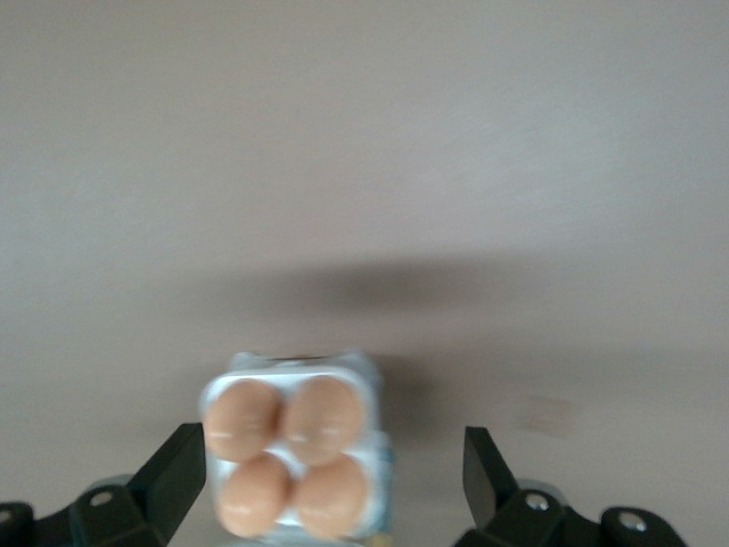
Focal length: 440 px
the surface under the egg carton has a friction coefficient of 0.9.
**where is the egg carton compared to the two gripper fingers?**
it's between them, right next to the left finger.

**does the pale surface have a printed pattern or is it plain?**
it's plain, with just some soft shadows and a faint pinkish patch.

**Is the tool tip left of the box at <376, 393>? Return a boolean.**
true

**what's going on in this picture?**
a robot gripper's two black fingers are near a small pack of four brown eggs on a plain, pale surface, and the shot is a bit blurry.

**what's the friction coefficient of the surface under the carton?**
it's 0.9.

